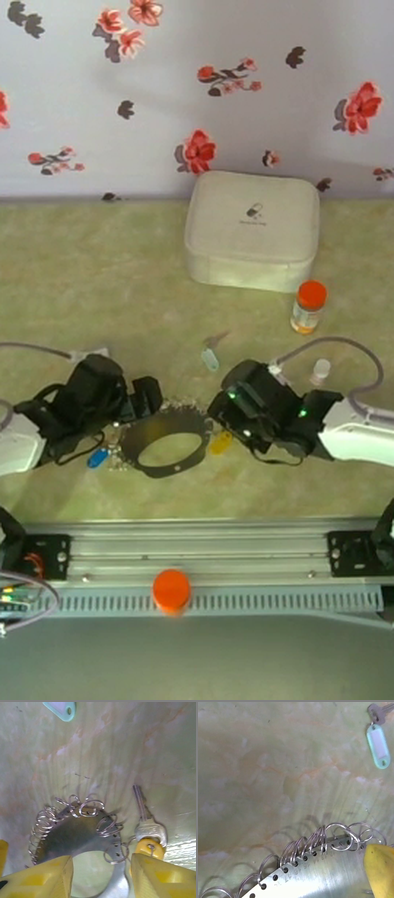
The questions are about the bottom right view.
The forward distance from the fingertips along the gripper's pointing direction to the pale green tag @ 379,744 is 5.0 inches.
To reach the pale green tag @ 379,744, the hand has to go right.
